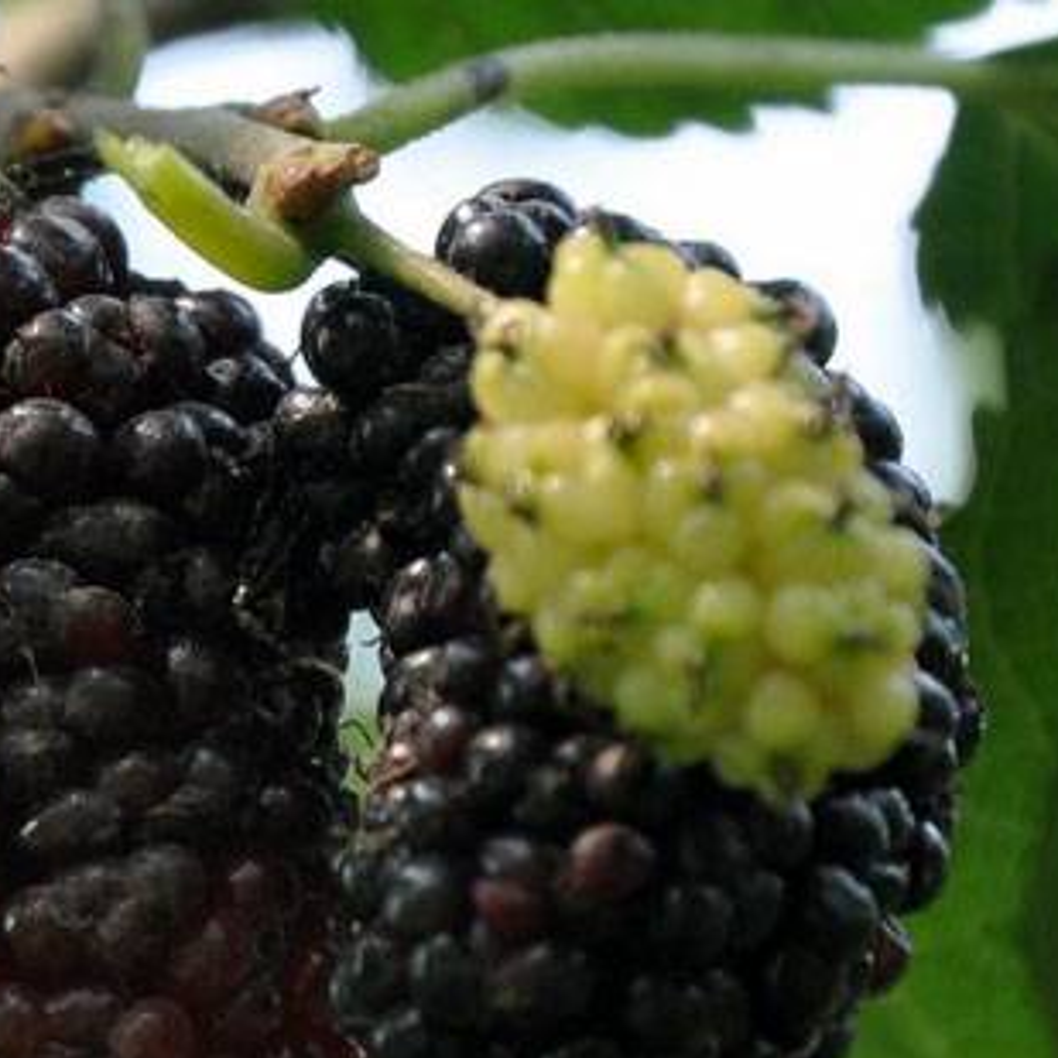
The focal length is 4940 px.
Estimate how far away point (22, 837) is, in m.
0.119
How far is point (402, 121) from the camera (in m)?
0.137
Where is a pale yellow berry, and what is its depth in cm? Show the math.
Pixel: (693, 518)
Opposite edges: (549, 285), (850, 765)
Apparent size = √((850 − 549)² + (765 − 285)²) = 567 px
Actual size ≈ 1.3 cm
Depth = focal length × actual size / apparent size = 4940 × 1.3 / 567 = 11.3 cm
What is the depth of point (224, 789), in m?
0.119
